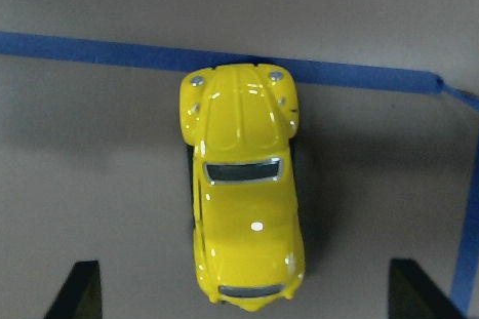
the yellow beetle car near <240, 107> grasp width (m):
0.041
the yellow beetle car near <240, 107> major axis length (m):
0.100
